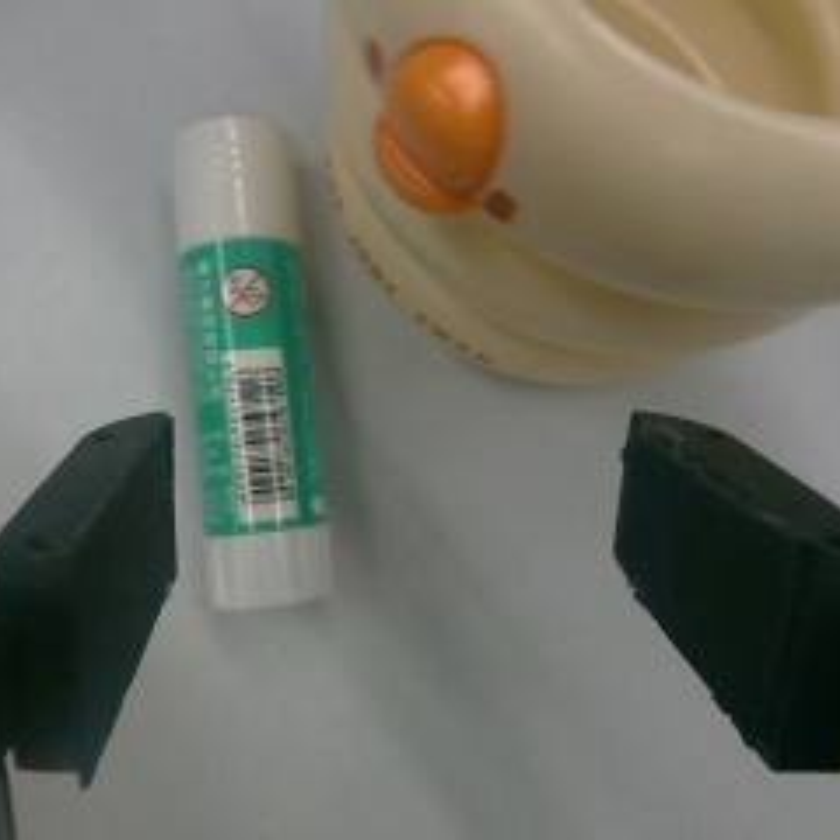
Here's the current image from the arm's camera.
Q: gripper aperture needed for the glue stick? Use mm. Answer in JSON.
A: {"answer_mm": 23}
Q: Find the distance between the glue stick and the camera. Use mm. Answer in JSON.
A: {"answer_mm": 144}
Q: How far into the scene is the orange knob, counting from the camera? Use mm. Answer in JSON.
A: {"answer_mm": 78}
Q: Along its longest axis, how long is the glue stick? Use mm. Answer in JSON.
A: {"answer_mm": 95}
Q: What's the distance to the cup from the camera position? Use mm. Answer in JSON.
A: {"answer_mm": 73}
